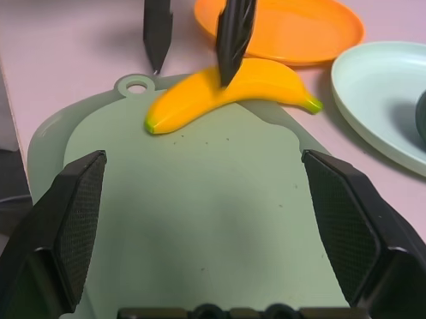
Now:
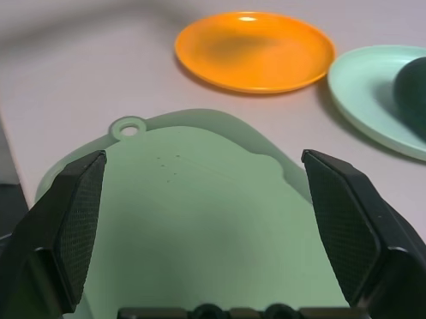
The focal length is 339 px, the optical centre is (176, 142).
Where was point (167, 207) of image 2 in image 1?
[171, 169]
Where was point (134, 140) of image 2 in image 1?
[141, 98]
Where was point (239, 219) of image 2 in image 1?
[250, 190]
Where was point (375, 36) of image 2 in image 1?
[407, 20]
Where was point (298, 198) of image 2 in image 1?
hidden
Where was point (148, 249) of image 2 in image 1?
[147, 210]
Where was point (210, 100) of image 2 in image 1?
hidden
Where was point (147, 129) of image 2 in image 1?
[155, 88]
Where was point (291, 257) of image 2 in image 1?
[305, 234]
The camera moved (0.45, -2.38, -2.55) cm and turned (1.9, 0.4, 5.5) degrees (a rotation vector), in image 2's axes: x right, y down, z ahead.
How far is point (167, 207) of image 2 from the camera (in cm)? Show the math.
In image 1: (171, 169)
Lens distortion: small
Corrected for the turn = (171, 169) rotated by (-1.9, -0.4, -5.5) degrees = (172, 181)
Disparity in y = 181 - 207 = -26 px
Pixels from centre = 181 - 142 = 39 px
Depth = (focal length · move down - pixels from centre · move ahead) / disparity = (339 · (-2.38) - 39 · (-2.55)) / (-26) = (-806.82 - (-99.45)) / (-26) = -707.37 / (-26) = 27.2 cm
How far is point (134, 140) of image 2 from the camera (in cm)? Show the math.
In image 1: (141, 98)
Lens distortion: small
Corrected for the turn = (141, 98) rotated by (-1.9, -0.4, -5.5) degrees = (135, 113)
Disparity in y = 113 - 140 = -27 px
Pixels from centre = 113 - 142 = -29 px
Depth = (focal length · move down - pixels from centre · move ahead) / disparity = (339 · (-2.38) - (-29) · (-2.55)) / (-27) = (-806.82 - 73.95) / (-27) = -880.77 / (-27) = 32.6 cm
